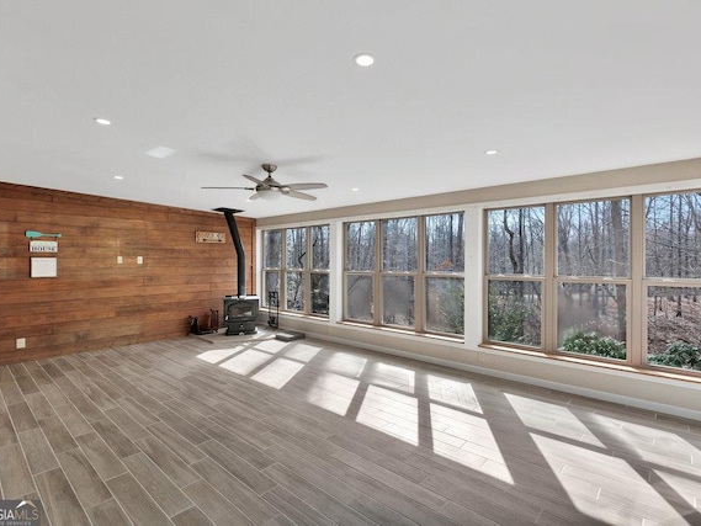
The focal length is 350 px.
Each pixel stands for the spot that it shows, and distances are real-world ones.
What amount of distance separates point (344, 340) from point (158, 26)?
5.43 metres

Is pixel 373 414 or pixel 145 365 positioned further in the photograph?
pixel 145 365

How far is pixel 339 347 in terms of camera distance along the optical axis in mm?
6054

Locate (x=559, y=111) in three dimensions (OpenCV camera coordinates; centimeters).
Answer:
(143, -103, 237)

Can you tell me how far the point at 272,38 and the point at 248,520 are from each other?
259 cm

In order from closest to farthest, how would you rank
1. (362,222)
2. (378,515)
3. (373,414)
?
1. (378,515)
2. (373,414)
3. (362,222)

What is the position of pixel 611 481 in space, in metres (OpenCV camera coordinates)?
(1.80, 1.50, 2.39)

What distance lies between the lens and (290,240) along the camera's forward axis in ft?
25.8

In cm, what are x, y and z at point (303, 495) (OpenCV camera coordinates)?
(-30, 150, 226)

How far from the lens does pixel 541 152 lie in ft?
10.5

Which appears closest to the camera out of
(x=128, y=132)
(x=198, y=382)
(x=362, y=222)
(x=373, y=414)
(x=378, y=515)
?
(x=378, y=515)

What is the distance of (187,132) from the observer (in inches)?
112

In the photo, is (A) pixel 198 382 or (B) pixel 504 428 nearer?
(B) pixel 504 428

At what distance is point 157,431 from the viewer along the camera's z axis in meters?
3.07

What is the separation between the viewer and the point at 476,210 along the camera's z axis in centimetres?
482

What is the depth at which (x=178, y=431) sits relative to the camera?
3.07m

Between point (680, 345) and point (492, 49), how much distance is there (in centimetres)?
379

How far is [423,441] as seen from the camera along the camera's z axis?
2918 mm

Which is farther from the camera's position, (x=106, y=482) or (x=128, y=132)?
(x=128, y=132)

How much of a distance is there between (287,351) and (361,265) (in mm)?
2011

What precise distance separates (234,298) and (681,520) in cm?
658

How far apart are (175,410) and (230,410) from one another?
0.54m

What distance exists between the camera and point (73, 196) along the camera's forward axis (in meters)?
5.54
